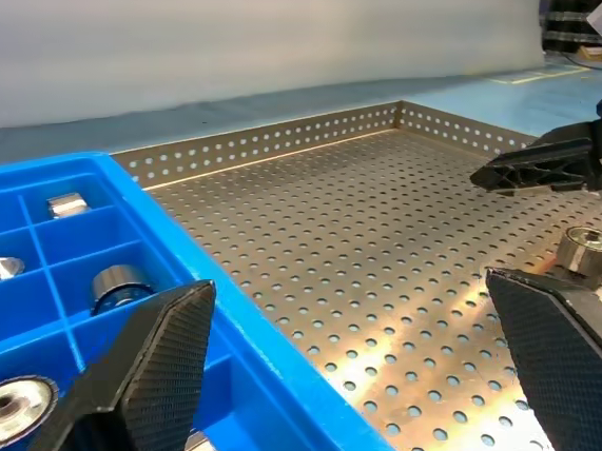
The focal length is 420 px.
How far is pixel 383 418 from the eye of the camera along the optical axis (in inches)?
7.61

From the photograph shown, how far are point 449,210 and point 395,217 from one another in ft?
0.177

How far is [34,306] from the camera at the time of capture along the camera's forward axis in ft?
0.708

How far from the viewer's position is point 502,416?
0.194m

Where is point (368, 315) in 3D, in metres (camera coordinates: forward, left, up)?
(0.257, -0.042, -0.057)

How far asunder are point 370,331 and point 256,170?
258 mm

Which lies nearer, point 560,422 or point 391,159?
point 560,422

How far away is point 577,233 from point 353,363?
0.637ft

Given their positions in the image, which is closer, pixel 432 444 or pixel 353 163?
pixel 432 444

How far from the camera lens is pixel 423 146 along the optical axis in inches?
20.56

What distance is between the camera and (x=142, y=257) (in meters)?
0.244

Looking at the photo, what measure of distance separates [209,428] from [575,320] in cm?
15.7

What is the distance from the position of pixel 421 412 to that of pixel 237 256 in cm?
16.8

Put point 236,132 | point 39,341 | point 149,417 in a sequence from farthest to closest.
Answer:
point 236,132
point 39,341
point 149,417

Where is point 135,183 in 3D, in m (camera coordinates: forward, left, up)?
(0.272, 0.108, 0.027)

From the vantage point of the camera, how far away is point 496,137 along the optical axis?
0.477 meters

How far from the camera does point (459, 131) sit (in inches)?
20.01

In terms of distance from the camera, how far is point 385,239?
33.5 cm

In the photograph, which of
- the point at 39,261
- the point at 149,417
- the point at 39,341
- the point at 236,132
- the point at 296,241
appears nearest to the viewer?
the point at 149,417

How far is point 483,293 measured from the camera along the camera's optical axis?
27.4 centimetres

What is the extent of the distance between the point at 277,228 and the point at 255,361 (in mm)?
202

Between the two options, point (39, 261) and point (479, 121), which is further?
point (479, 121)

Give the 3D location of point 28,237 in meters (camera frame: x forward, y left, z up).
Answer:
(0.241, 0.158, -0.007)
